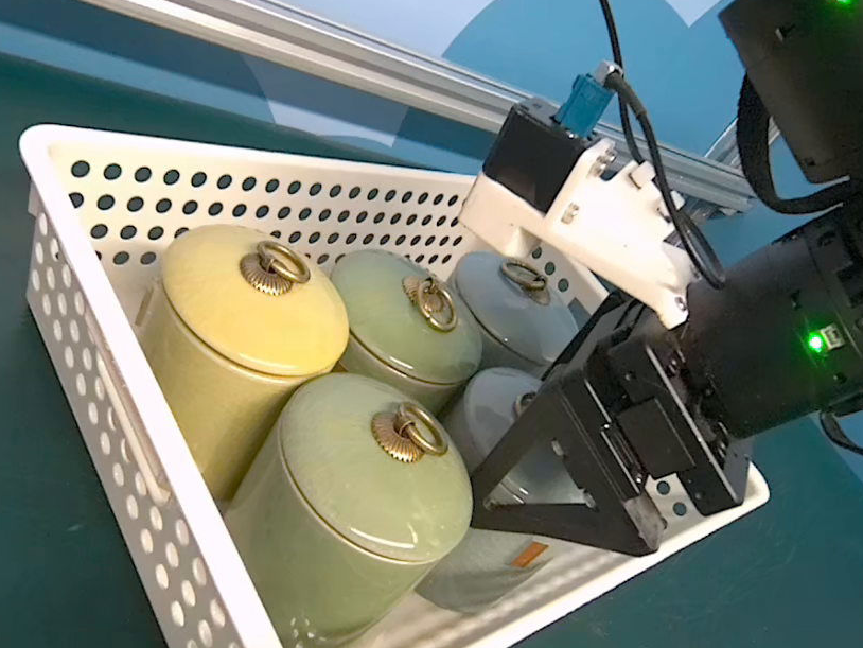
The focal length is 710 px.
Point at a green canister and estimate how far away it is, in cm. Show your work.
Location: (345, 511)
Edges: (265, 441), (413, 589)
Size in the image = √((413 − 265)² + (589 − 441)²) = 209 px
True size ≈ 7.0 cm
Distance = focal length × true size ÷ size in the image = 710 × 7.0 ÷ 209 = 23.8 cm
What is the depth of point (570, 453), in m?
0.24
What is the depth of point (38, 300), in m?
0.31
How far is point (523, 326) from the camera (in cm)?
34.8
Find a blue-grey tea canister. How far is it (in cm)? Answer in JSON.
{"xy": [482, 581], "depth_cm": 31.5}
